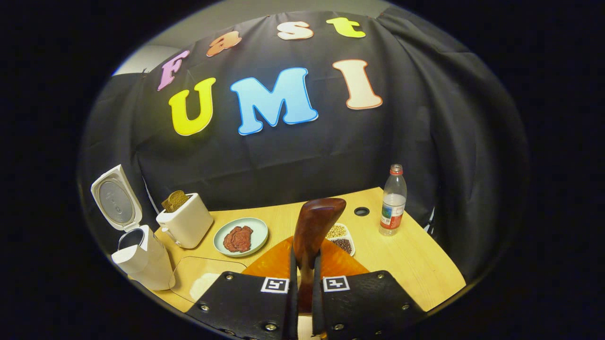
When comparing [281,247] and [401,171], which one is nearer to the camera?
[281,247]

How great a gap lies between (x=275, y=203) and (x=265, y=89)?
23.92 inches

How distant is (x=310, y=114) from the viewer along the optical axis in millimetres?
585

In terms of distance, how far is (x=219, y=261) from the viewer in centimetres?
33.2

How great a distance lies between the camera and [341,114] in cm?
58.0

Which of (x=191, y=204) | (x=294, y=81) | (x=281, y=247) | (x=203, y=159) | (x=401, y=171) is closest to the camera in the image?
(x=281, y=247)

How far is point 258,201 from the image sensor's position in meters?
0.72

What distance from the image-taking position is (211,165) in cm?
66.0

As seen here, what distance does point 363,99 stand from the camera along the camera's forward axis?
1.814 feet

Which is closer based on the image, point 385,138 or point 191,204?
point 191,204

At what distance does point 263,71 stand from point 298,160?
0.51 metres

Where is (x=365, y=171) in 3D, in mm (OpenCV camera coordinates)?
(285, -7, 661)

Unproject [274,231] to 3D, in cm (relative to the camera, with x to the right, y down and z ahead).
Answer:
(-9.8, 22.5, 47.2)

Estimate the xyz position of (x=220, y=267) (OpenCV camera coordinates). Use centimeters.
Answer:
(-23.9, 31.0, 30.7)

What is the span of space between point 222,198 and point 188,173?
0.853 feet

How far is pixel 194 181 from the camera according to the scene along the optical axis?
2.259 feet

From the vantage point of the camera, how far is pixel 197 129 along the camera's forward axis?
0.59 metres

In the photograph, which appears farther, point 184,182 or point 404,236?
point 184,182

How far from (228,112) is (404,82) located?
838mm

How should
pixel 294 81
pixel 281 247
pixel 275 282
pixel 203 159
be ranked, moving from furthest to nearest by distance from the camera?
pixel 203 159 → pixel 294 81 → pixel 281 247 → pixel 275 282

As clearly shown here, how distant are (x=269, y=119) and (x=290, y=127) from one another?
99 millimetres

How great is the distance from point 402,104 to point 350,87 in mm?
260

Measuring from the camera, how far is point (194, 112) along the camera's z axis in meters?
0.57
